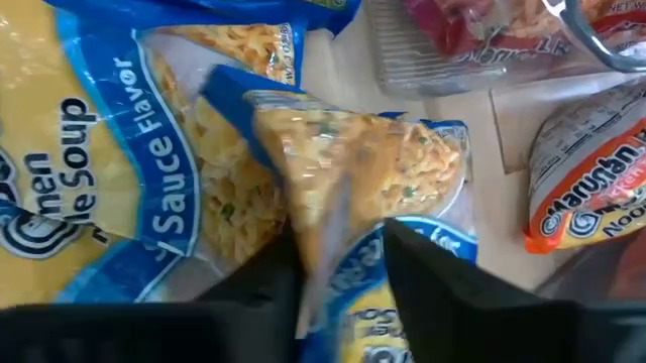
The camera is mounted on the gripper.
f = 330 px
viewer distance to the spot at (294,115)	4 inches
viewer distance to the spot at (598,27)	6 inches
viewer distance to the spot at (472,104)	7 inches
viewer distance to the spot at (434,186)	4 inches
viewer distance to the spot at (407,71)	7 inches
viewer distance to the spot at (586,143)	6 inches
